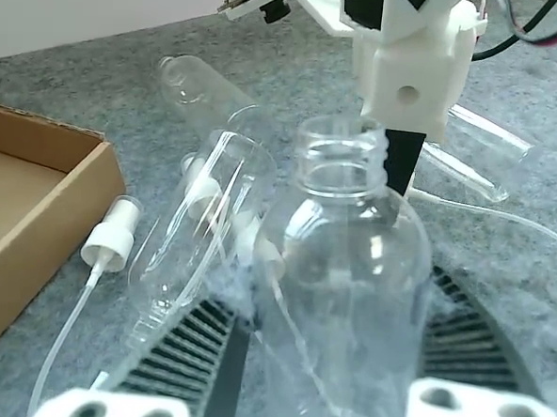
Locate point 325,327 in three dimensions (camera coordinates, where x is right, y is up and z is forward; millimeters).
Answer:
(13, -33, 116)

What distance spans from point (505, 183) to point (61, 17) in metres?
0.383

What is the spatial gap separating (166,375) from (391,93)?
5.55 inches

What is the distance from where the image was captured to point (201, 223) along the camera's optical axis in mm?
248

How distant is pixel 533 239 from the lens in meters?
0.239

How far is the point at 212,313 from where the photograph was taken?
0.364ft

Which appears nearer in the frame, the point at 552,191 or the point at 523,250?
the point at 523,250

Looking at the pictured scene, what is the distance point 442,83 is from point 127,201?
17.4cm

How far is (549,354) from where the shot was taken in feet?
0.640

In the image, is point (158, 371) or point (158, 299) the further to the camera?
point (158, 299)

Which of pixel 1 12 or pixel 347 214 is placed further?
pixel 1 12

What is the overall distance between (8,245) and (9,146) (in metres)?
0.119

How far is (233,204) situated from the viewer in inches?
10.07

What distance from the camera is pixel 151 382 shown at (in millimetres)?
89

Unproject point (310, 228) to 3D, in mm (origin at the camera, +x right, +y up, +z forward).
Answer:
(9, -5, 115)

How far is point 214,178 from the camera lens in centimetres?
25.6

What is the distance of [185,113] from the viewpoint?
323mm
